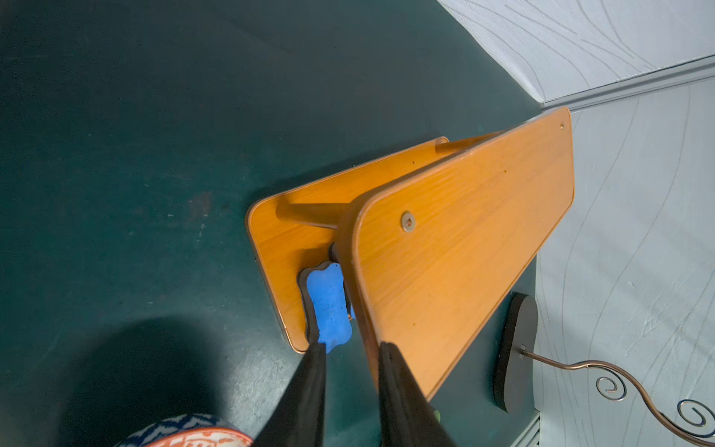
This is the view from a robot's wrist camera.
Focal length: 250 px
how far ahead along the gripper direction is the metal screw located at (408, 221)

2.8 centimetres.

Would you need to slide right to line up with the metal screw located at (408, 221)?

Yes.

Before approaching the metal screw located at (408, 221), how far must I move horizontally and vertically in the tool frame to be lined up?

Right by 2.2 centimetres and up by 4.0 centimetres.

